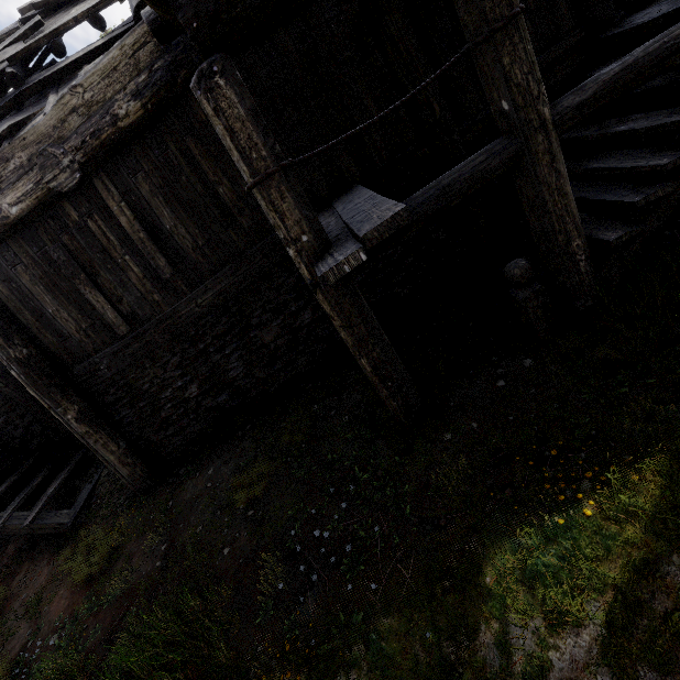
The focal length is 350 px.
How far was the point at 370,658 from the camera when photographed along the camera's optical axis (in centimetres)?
262

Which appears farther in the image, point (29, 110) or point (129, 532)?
point (129, 532)

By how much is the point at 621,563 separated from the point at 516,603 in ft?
2.32

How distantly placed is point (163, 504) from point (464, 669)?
5.48m

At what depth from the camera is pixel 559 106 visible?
10.4 ft

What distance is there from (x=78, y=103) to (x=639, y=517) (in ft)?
23.8

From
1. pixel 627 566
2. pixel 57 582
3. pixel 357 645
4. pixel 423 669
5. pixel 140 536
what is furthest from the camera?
pixel 57 582

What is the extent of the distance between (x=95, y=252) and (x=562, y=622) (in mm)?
6712

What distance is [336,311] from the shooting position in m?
3.69

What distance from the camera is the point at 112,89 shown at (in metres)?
4.62

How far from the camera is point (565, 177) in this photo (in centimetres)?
336

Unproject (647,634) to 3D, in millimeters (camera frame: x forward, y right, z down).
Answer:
(1902, 1686, 1615)

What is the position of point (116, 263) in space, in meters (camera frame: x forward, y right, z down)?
(5.45, -3.44, -1.17)

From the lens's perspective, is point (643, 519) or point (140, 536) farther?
point (140, 536)

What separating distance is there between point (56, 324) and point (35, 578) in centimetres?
520

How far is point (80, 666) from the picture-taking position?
14.0ft

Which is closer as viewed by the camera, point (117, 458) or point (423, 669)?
point (423, 669)

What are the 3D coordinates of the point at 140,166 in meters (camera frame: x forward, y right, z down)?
(5.01, -2.82, -2.44)

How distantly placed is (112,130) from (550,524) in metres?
6.57

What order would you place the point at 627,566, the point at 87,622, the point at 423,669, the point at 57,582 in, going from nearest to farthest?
the point at 627,566, the point at 423,669, the point at 87,622, the point at 57,582

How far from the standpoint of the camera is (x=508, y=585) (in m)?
2.48

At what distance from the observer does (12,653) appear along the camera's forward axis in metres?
5.46

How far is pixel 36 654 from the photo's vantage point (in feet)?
16.4
